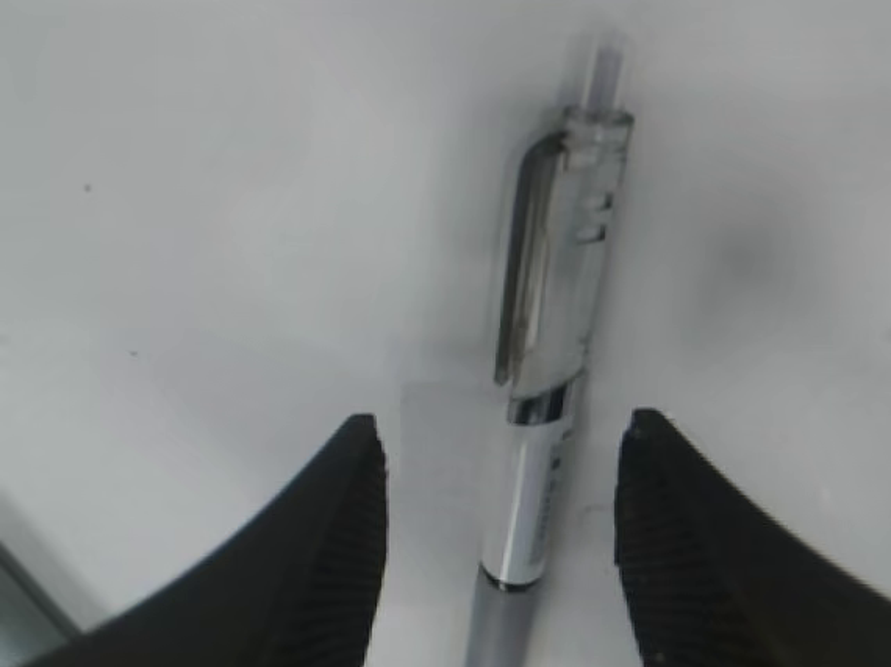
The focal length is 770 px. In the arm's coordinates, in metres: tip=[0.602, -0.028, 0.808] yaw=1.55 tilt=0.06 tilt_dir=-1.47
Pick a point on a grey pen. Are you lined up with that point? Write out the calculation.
Grey pen: at (551, 397)
Where the gripper would land: (497, 401)
Offset right in the image ≈ 0.008 m
Offset up in the image ≈ 0.003 m
Image right, in the arm's axes = (cos(yaw), sin(yaw)) = (cos(1.55), sin(1.55)) = (0.021, 1.000)
Image up, in the arm's axes = (-sin(yaw), cos(yaw)) = (-1.000, 0.021)
Move = offset right × image right + offset up × image up = 0.008 × (0.021, 1.000) + 0.003 × (-1.000, 0.021) = (-0.003, 0.008) m
Target = tip + move = (0.602, -0.028) + (-0.003, 0.008) = (0.599, -0.020) m
Distance to move = √((-0.003)² + 0.008²) = 0.009 m
Lined up (within 0.02 m)? 0.009 < 0.02, so yes
